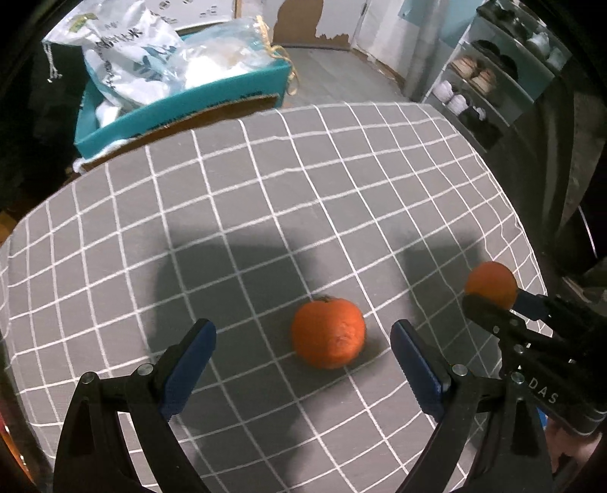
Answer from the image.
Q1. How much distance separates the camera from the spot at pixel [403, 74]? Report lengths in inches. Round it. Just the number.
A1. 40

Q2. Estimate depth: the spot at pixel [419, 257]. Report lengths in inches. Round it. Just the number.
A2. 7

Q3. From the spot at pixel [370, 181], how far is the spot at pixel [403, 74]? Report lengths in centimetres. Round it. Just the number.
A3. 147

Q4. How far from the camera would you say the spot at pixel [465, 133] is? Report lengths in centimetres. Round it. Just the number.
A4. 70

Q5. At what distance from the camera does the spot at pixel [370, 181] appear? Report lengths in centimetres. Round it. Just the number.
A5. 20

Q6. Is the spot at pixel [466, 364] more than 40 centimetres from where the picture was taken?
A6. no

